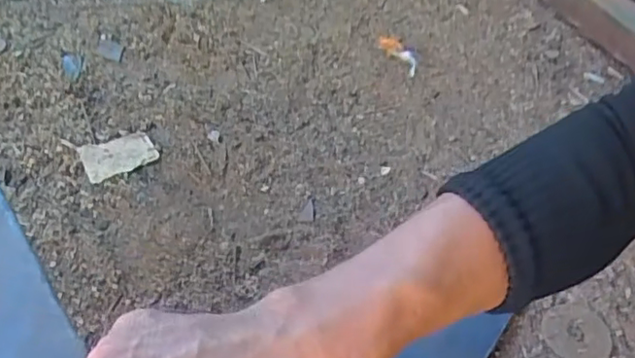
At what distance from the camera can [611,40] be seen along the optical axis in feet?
2.945

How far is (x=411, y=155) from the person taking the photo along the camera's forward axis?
2.426 ft

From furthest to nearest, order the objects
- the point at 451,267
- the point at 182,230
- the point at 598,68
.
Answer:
the point at 598,68 → the point at 182,230 → the point at 451,267

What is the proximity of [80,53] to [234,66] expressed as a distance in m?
0.217

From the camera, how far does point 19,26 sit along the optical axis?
2.959 feet

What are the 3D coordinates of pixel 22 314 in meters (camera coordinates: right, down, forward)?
(-0.172, 0.079, 0.355)

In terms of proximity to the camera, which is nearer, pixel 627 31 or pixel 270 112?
pixel 270 112

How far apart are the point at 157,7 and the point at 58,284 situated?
1.782 ft

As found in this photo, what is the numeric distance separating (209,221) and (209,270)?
0.067m

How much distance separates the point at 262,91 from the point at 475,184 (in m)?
0.540

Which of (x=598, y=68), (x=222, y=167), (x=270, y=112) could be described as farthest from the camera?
(x=598, y=68)

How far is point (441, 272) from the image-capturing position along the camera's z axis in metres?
0.280

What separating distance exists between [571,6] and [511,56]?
0.134 m

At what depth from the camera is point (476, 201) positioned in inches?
12.07

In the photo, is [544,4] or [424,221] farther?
[544,4]

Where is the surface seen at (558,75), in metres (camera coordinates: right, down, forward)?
(0.342, -0.146, 0.861)

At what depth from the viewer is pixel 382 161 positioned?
2.379ft

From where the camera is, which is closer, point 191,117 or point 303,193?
point 303,193

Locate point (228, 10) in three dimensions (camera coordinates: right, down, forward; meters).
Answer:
(-0.143, -0.271, 0.980)

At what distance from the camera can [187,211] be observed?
0.663m

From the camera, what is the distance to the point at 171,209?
0.661m

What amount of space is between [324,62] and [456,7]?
0.271m

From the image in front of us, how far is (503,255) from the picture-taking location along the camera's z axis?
29.6cm
